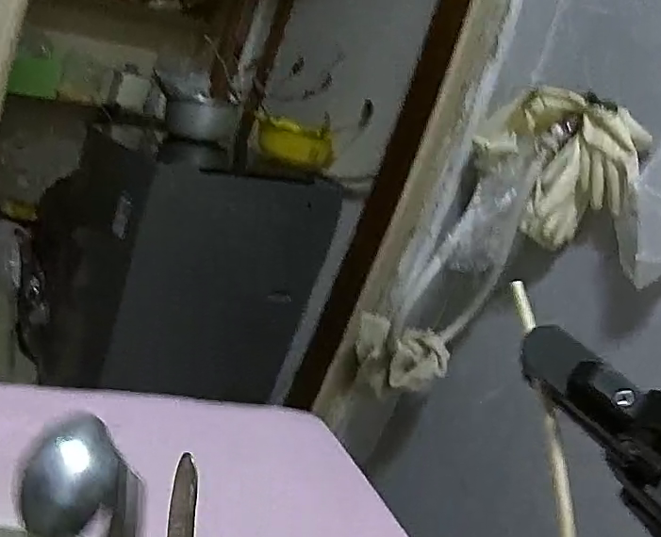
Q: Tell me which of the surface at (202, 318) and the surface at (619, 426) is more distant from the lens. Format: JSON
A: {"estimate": "surface at (202, 318)"}
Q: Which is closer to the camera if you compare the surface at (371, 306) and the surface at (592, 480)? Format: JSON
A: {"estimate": "surface at (592, 480)"}
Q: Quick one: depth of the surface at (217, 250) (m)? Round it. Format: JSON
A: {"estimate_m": 1.3}
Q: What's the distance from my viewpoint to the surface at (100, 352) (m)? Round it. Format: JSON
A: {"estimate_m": 1.2}
